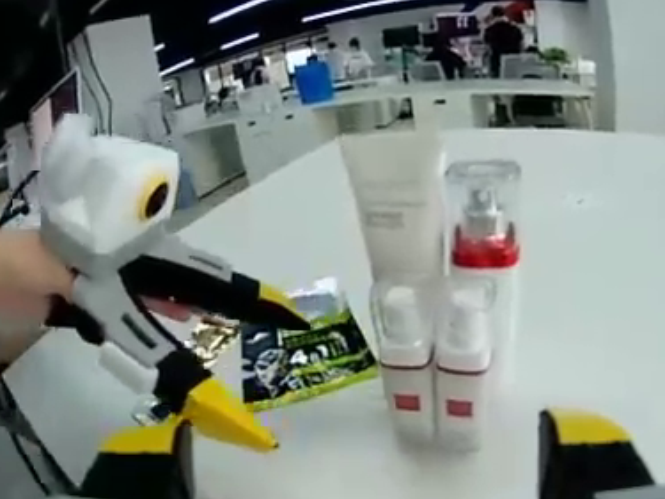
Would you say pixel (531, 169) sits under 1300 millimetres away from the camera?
yes

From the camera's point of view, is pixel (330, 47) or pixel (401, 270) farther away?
pixel (330, 47)

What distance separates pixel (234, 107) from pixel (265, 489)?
about 3656 millimetres

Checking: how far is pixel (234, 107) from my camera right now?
about 3390 millimetres

